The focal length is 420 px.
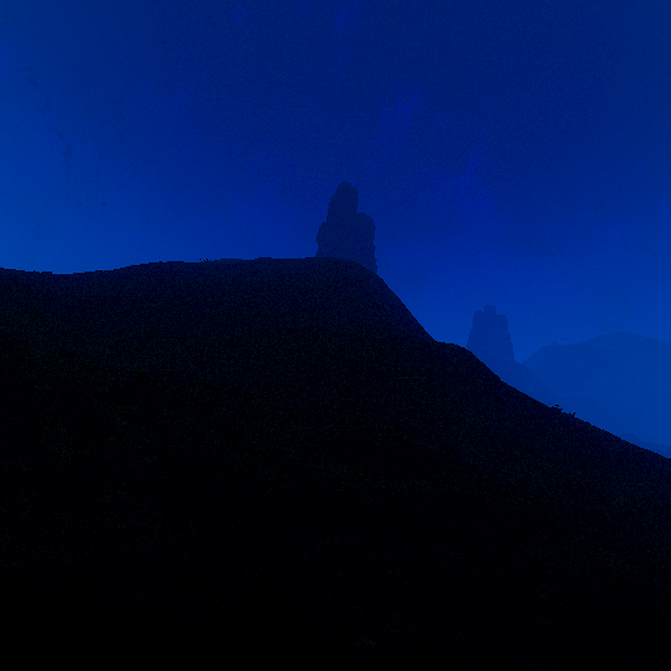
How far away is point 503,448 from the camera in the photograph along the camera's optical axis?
2498 centimetres

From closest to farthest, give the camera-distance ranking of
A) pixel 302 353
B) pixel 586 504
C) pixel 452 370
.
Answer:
1. pixel 586 504
2. pixel 302 353
3. pixel 452 370

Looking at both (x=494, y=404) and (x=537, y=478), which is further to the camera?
(x=494, y=404)

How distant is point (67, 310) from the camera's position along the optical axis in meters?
25.0

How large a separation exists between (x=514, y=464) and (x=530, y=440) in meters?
2.79

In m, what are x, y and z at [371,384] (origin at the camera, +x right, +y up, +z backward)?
(1.92, -2.57, -22.44)

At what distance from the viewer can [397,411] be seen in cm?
2112

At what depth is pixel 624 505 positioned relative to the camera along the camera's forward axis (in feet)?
63.4

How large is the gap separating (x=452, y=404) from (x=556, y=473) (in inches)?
262

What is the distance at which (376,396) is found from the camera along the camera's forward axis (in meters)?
21.7

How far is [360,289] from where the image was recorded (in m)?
43.1

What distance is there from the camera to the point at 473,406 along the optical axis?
2661cm

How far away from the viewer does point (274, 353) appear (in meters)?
24.2

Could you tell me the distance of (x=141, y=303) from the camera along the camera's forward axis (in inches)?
1141

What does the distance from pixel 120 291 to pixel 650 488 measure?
3672cm

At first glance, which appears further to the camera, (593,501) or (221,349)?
(221,349)

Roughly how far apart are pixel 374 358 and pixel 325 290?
1671cm

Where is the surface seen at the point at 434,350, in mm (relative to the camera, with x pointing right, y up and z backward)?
(6733, -993, -28548)

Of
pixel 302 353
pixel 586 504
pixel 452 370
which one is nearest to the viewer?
pixel 586 504

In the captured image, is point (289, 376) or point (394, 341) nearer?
point (289, 376)

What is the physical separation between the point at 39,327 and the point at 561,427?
31057mm

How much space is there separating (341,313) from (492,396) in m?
14.9

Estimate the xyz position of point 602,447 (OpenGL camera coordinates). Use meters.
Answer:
(17.31, -7.19, -27.44)
